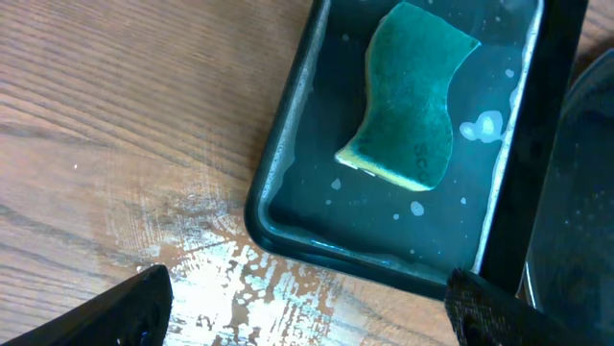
**Question:** Tool tip moves 3 inches along its heading. Still short of the green sponge afterwards? Return a boolean.
**Answer:** True

**Question:** How far must the jaws travel forward to reach the level of the small rectangular tray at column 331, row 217 in inches?
**Answer:** 4.6

**Question:** From the jaws, how far left or right is the green sponge in inches?
**Answer:** 2.4 right

**Question:** Estimate how far the small rectangular tray sits to the left or right of the gripper tips. (Unit: inches)
**Answer:** 0.6 right

